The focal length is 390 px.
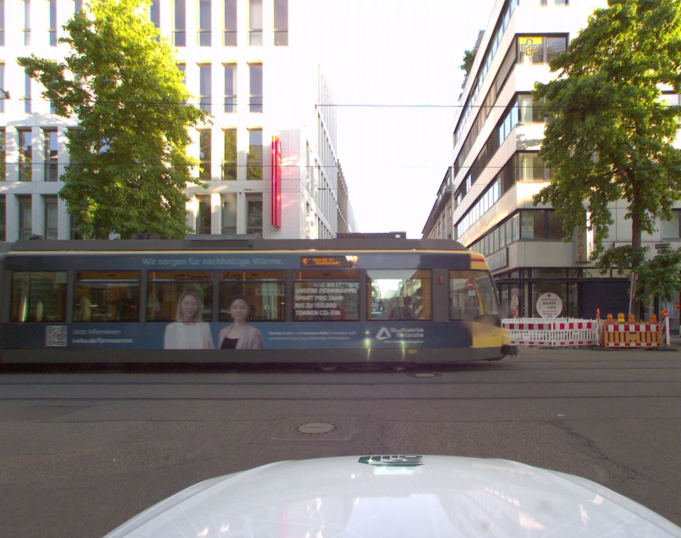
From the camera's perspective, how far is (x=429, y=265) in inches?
373

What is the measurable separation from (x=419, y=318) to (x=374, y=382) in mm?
2315

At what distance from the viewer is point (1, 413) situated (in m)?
6.40

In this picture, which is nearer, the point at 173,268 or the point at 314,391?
the point at 314,391

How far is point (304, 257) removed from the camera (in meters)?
9.89

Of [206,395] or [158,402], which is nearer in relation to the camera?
[158,402]

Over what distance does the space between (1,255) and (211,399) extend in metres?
7.62

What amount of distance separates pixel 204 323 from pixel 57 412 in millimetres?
3774

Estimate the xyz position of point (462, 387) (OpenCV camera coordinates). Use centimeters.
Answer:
(240, 228, 727)

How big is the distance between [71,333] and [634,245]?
1975 cm

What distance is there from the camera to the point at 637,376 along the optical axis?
790 centimetres

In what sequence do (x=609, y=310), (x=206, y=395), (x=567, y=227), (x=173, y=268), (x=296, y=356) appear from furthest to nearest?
(x=609, y=310) > (x=567, y=227) > (x=173, y=268) > (x=296, y=356) > (x=206, y=395)

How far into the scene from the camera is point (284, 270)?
988 cm

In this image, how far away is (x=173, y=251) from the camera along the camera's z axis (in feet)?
34.0

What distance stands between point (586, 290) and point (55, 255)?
22.0 metres

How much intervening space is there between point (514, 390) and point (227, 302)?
6870 millimetres

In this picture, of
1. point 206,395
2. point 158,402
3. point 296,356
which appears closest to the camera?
point 158,402

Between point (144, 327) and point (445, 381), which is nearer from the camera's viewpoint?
point (445, 381)

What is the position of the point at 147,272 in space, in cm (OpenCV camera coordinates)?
(-464, 12, 1026)

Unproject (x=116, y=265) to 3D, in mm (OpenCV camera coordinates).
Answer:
(-5390, -39, 10367)

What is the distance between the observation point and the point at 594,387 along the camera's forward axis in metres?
6.88

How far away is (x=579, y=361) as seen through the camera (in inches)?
408

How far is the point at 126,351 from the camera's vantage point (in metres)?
10.1
